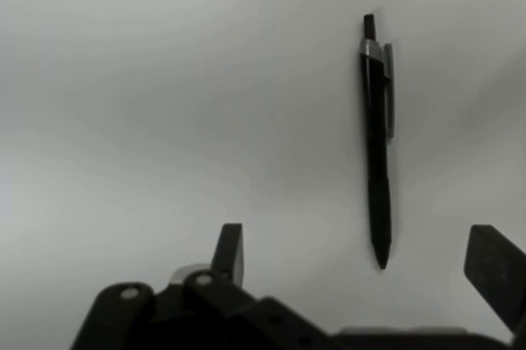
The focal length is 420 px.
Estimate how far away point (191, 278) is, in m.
0.115
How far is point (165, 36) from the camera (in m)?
0.199
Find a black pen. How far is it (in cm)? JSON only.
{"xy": [376, 57], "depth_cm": 19.4}
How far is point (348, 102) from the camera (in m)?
0.209
